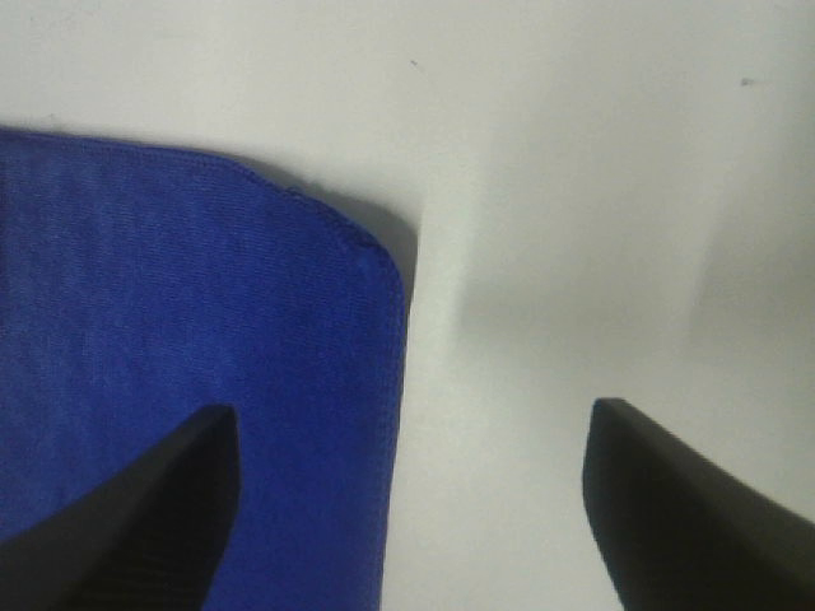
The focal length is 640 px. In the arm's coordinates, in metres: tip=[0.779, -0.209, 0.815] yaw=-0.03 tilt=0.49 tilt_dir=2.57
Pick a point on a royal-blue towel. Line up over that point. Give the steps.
Royal-blue towel: pixel (173, 285)
Spot straight below the gripper: (487, 381)
Error right in the image ≈ -0.104 m
Error up in the image ≈ 0.020 m
Image right, in the arm's axes = (cos(yaw), sin(yaw)) = (cos(-0.03), sin(-0.03)) = (1.000, -0.030)
Image up, in the arm's axes = (-sin(yaw), cos(yaw)) = (0.030, 1.000)
Move = error right · image right + error up · image up = -0.104 · (1.000, -0.030) + 0.020 · (0.030, 1.000) = (-0.103, 0.023) m
Target = tip + move = (0.779, -0.209) + (-0.103, 0.023) = (0.676, -0.186) m
Distance to move = √((-0.103)² + 0.023²) = 0.106 m
Lined up to begin with (within 0.02 m)? 0.106 ≥ 0.02, so no
